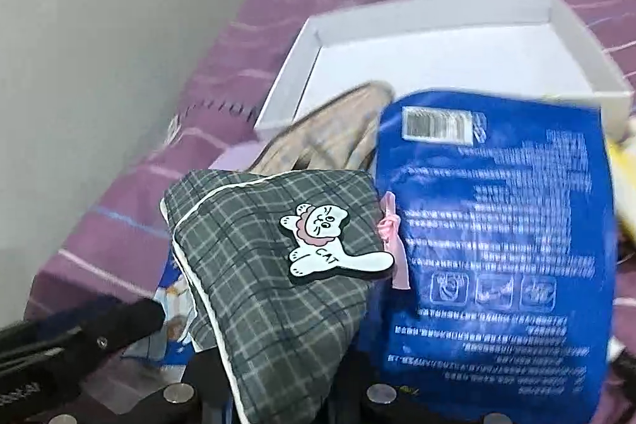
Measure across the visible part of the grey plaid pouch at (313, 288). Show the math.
True size ≈ 5.1 cm
Endpoints: (210, 330), (392, 257)
Size in pixels = sqrt((392 - 210)^2 + (330 - 257)^2) = 196 px
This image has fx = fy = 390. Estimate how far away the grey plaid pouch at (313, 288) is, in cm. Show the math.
Distance = focal length * true size / size in pixels = 390 * 5.1 / 196 = 10.1 cm
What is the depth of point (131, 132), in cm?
51.0
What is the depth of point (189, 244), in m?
0.108
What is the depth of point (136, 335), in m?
0.136
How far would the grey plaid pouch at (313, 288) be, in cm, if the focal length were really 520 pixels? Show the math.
Distance = focal length * true size / size in pixels = 520 * 5.1 / 196 = 13.5 cm
